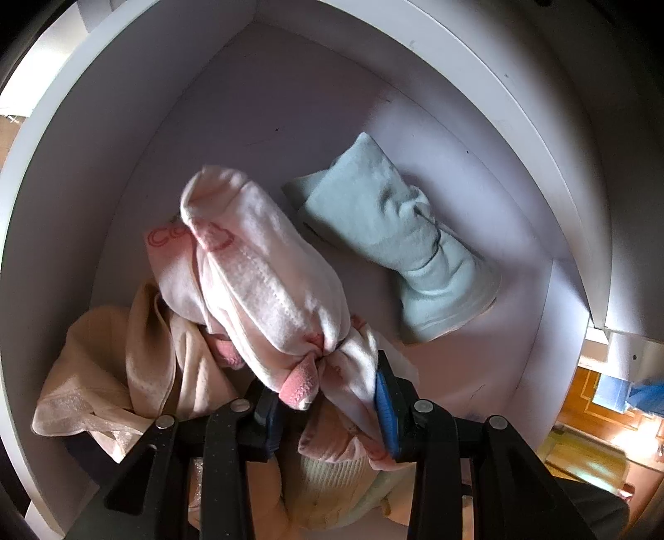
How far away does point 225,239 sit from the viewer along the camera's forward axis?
89mm

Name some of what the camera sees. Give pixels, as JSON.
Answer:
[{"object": "beige cloth", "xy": [120, 374]}]

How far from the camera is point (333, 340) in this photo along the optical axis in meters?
0.100

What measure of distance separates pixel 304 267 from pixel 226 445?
70 mm

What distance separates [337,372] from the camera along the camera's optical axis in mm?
103

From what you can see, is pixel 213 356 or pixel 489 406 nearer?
pixel 213 356

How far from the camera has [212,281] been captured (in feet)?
0.298

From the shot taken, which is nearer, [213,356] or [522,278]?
[213,356]

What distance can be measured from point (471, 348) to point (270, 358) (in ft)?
0.707

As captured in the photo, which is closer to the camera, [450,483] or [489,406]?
[450,483]

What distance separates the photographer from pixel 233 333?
92mm

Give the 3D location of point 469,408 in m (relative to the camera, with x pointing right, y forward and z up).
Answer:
(0.164, 0.244, -0.141)

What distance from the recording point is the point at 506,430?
6.3cm

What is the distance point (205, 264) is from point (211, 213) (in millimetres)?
21

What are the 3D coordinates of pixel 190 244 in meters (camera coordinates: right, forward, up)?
(-0.059, 0.095, 0.018)

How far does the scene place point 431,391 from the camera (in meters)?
0.213

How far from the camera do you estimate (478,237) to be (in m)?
0.208

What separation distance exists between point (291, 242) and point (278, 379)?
0.054m
